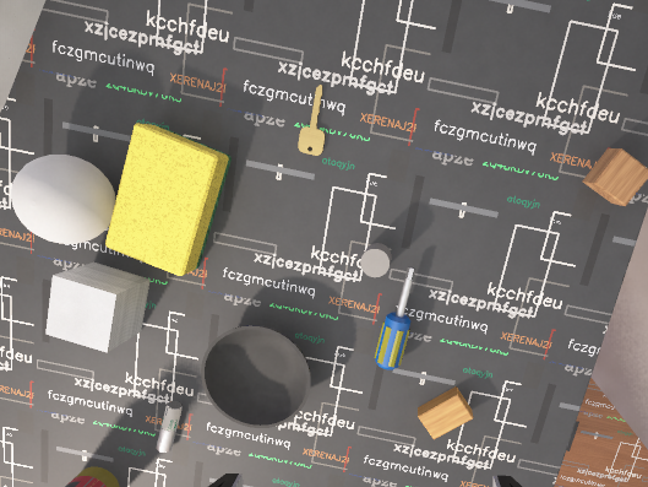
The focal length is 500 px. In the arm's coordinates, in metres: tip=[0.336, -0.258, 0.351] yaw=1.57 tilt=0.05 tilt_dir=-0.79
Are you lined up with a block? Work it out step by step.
Block: pixel (445, 412)
Where the gripper would land: (401, 271)
Error right in the image ≈ 0.041 m
Error up in the image ≈ -0.126 m
Image right, in the arm's axes = (cos(yaw), sin(yaw)) = (cos(1.57), sin(1.57)) = (0.001, 1.000)
Image up, in the arm's axes = (-sin(yaw), cos(yaw)) = (-1.000, 0.001)
Move = error right · image right + error up · image up = 0.041 · (0.001, 1.000) + (-0.126) · (-1.000, 0.001) = (0.126, 0.041) m
Goal = tip + move = (0.336, -0.258) + (0.126, 0.041) = (0.462, -0.217) m
Length of the move = √(0.126² + 0.041²) = 0.133 m
Lined up (within 0.02 m)? 0.133 ≥ 0.02, so no
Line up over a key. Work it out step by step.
Key: pixel (312, 131)
Where the gripper would land: (401, 271)
Error right in the image ≈ -0.071 m
Error up in the image ≈ 0.117 m
Image right, in the arm's axes = (cos(yaw), sin(yaw)) = (cos(1.57), sin(1.57)) = (0.001, 1.000)
Image up, in the arm's axes = (-sin(yaw), cos(yaw)) = (-1.000, 0.001)
Move = error right · image right + error up · image up = -0.071 · (0.001, 1.000) + 0.117 · (-1.000, 0.001) = (-0.117, -0.071) m
Goal = tip + move = (0.336, -0.258) + (-0.117, -0.071) = (0.219, -0.329) m
Length of the move = √((-0.117)² + (-0.071)²) = 0.137 m
Lined up to begin with (within 0.02 m)? 0.137 ≥ 0.02, so no
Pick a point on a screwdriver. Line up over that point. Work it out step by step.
Screwdriver: pixel (395, 330)
Where the gripper would land: (401, 271)
Error right in the image ≈ -0.004 m
Error up in the image ≈ -0.047 m
Image right, in the arm's axes = (cos(yaw), sin(yaw)) = (cos(1.57), sin(1.57)) = (0.001, 1.000)
Image up, in the arm's axes = (-sin(yaw), cos(yaw)) = (-1.000, 0.001)
Move = error right · image right + error up · image up = -0.004 · (0.001, 1.000) + (-0.047) · (-1.000, 0.001) = (0.047, -0.004) m
Goal = tip + move = (0.336, -0.258) + (0.047, -0.004) = (0.383, -0.262) m
Length of the move = √(0.047² + (-0.004)²) = 0.047 m
Lined up to begin with (within 0.02 m)? 0.047 ≥ 0.02, so no
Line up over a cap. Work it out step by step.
Cap: pixel (376, 260)
Where the gripper would land: (401, 271)
Error right in the image ≈ -0.019 m
Error up in the image ≈ 0.016 m
Image right, in the arm's axes = (cos(yaw), sin(yaw)) = (cos(1.57), sin(1.57)) = (0.001, 1.000)
Image up, in the arm's axes = (-sin(yaw), cos(yaw)) = (-1.000, 0.001)
Move = error right · image right + error up · image up = -0.019 · (0.001, 1.000) + 0.016 · (-1.000, 0.001) = (-0.016, -0.019) m
Goal = tip + move = (0.336, -0.258) + (-0.016, -0.019) = (0.320, -0.277) m
Length of the move = √((-0.016)² + (-0.019)²) = 0.025 m
Lined up to begin with (within 0.02 m)? 0.025 ≥ 0.02, so no
